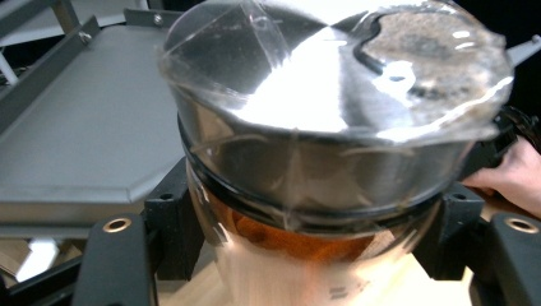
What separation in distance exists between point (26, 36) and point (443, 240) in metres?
2.027

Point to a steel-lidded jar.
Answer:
(332, 158)

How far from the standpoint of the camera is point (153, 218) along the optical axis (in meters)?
0.070

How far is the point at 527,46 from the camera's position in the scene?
1.007 ft

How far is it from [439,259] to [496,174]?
0.270m

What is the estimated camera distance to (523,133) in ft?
0.927

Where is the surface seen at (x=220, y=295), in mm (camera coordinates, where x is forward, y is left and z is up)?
(224, 41, -115)

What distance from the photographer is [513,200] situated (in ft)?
0.912

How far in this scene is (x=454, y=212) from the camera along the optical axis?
2.67 inches

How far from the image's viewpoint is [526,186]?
0.266 meters

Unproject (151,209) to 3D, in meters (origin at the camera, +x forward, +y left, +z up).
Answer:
(0.069, 0.030, -0.014)

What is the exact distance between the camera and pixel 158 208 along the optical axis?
6.9cm

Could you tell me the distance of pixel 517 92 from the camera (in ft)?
1.062

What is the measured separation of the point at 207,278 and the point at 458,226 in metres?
0.210
